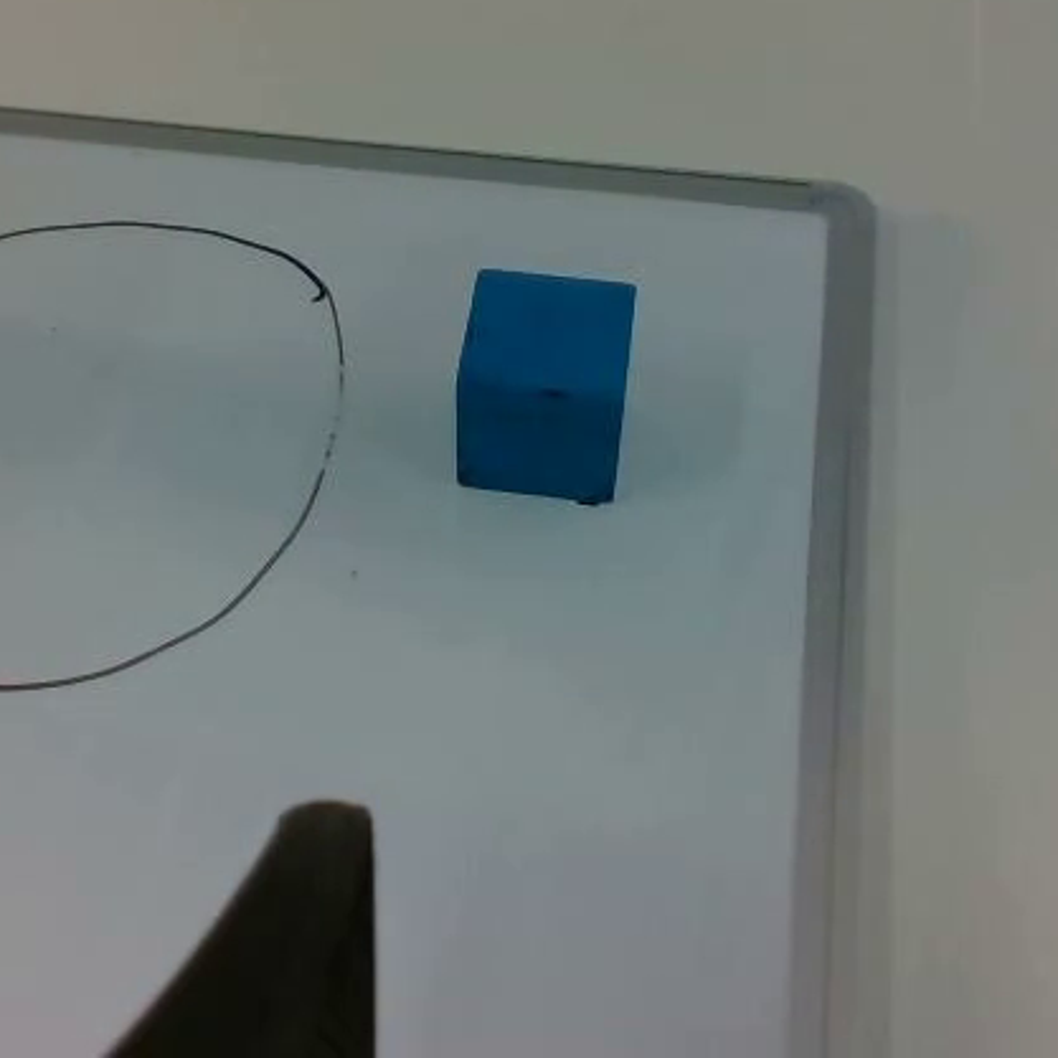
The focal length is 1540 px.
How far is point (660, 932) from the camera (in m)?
0.383
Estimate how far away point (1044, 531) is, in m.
0.463
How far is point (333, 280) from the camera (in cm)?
54.8
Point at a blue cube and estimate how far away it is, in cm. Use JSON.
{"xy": [551, 336], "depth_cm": 45.0}
